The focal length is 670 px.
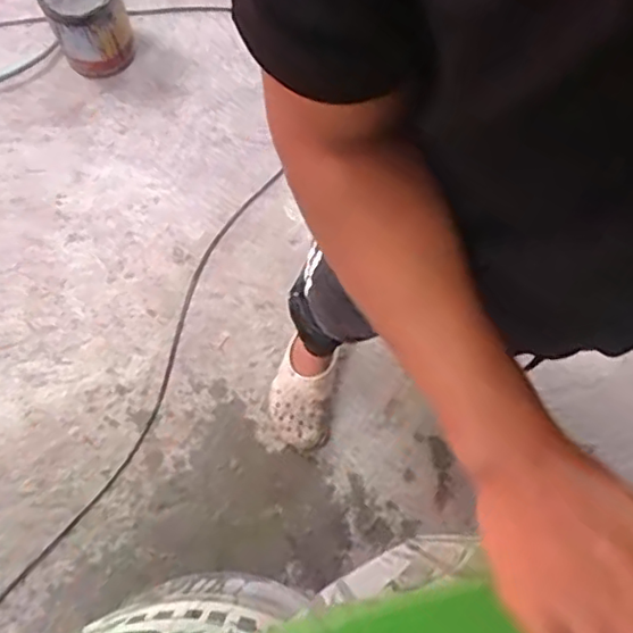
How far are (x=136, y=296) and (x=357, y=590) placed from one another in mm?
804

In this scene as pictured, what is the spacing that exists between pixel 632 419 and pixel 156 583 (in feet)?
3.009

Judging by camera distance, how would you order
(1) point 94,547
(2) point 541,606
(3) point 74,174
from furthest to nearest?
(3) point 74,174 > (1) point 94,547 > (2) point 541,606

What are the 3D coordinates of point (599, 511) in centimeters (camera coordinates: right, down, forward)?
(14.5, 9.9, 37.3)

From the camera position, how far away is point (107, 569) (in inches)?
46.64

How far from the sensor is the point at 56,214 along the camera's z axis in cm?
133.3

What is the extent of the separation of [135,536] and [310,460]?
1.084ft

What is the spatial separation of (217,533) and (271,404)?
0.775 ft

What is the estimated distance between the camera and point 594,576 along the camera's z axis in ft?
1.176

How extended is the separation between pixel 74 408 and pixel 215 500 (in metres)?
0.308

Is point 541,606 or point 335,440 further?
point 335,440

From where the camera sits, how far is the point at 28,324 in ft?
4.174

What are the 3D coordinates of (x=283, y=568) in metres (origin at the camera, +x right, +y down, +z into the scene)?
(-0.060, 0.425, 1.214)

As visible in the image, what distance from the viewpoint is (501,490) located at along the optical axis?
1.259ft

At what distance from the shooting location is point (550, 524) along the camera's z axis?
37.3 centimetres

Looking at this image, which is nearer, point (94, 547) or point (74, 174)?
point (94, 547)

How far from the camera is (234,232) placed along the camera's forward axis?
136.9 centimetres

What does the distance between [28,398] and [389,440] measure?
666mm

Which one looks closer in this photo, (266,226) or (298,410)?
(298,410)

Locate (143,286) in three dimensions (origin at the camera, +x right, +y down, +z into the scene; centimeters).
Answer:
(-34.3, -6.0, 131.8)

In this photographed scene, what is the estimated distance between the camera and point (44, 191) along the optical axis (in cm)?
134.7

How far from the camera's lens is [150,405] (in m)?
1.268

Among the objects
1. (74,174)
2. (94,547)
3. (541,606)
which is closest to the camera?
(541,606)
